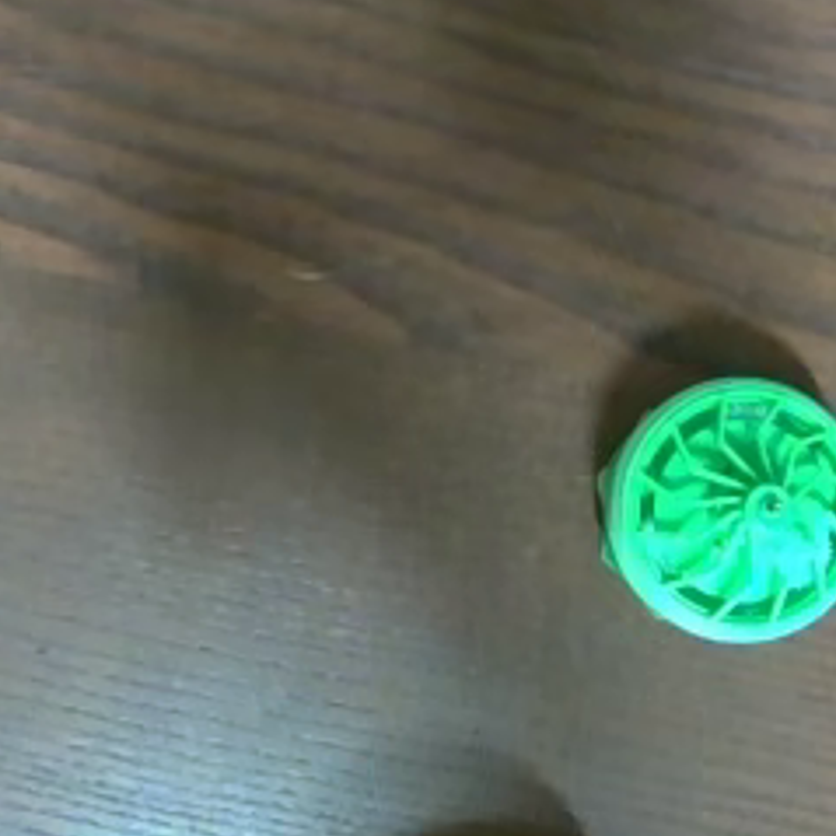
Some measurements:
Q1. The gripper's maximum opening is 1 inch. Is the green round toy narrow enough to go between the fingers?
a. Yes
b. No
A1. b

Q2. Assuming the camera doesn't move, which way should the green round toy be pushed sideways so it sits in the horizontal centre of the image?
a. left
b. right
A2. a

